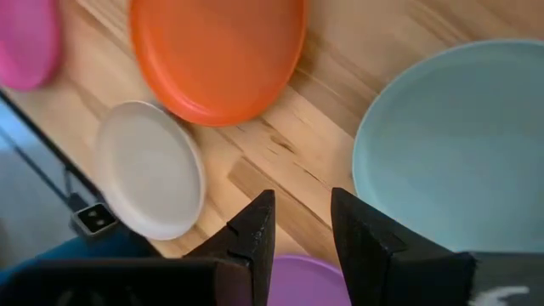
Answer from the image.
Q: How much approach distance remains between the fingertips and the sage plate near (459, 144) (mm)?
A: ~121mm
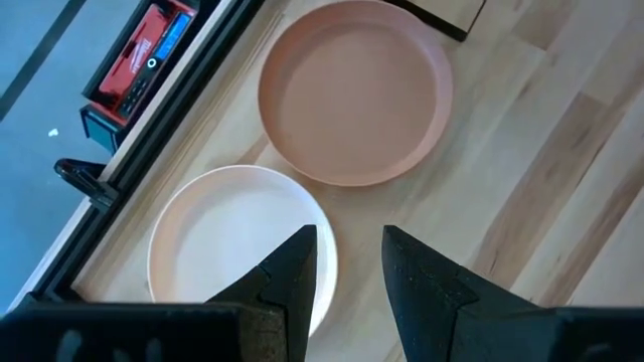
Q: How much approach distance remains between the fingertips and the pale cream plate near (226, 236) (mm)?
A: ~197mm
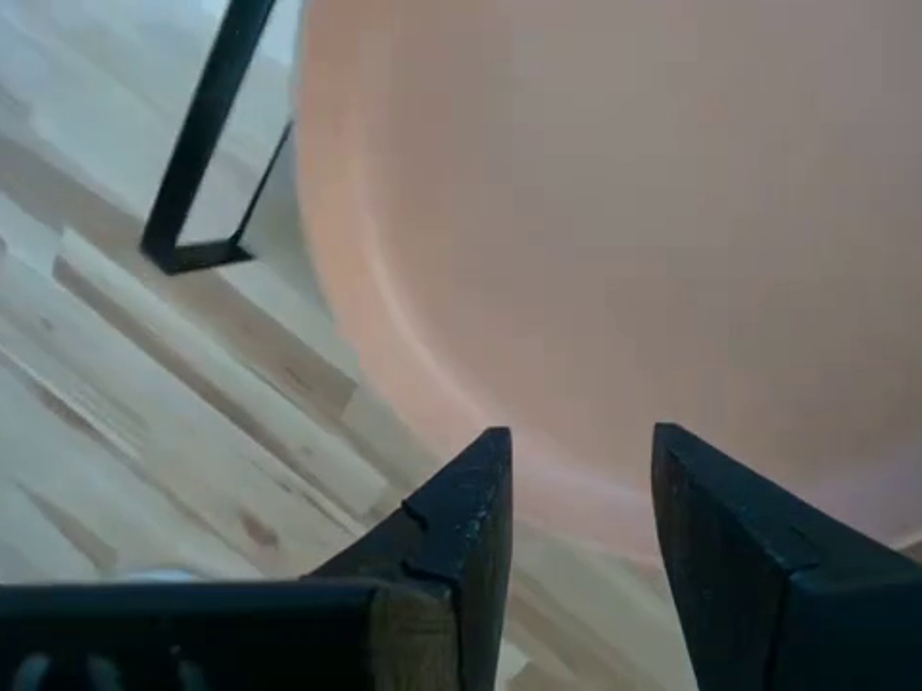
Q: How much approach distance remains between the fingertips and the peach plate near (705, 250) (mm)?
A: ~62mm
